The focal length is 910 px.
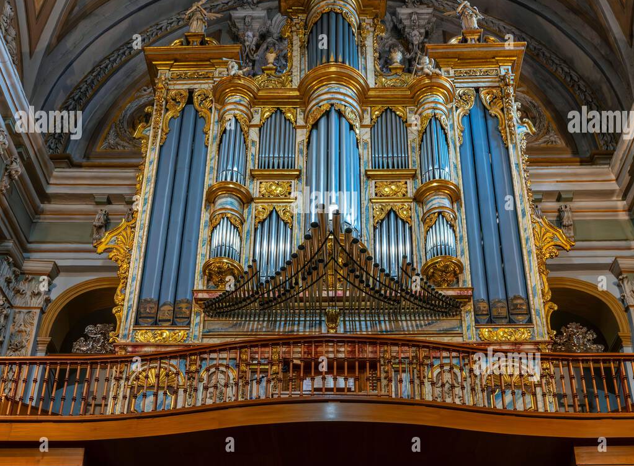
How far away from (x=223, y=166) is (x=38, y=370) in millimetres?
3551

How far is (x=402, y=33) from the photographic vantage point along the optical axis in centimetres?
1590

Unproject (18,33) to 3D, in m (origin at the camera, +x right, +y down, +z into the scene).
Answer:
(-4.51, -3.02, 13.74)

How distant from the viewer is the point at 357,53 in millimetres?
12644

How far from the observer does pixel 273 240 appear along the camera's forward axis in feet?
35.1

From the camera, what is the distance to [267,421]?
7.87 meters

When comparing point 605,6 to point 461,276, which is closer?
point 461,276

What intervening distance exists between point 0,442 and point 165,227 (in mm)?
3498

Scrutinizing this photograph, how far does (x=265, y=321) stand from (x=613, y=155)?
695 centimetres

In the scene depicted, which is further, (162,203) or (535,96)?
(535,96)

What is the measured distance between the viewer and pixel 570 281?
42.5ft

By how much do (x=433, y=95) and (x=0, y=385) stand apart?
21.0ft

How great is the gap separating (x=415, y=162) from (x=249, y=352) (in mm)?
3945

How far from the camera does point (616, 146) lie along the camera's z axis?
46.0ft

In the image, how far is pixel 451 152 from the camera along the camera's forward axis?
37.7 feet

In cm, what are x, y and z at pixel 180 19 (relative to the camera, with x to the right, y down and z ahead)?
(-243, -379, 1611)

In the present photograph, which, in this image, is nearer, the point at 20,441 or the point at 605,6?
the point at 20,441

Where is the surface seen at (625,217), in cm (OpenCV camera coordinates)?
(454, -23, 1333)

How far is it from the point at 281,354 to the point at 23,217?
20.5 ft

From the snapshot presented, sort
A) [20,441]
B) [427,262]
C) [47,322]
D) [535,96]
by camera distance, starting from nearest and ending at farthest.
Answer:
1. [20,441]
2. [427,262]
3. [47,322]
4. [535,96]

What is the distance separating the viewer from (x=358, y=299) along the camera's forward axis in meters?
9.93

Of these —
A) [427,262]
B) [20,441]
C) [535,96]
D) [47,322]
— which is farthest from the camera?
[535,96]

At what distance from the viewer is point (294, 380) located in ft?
28.8
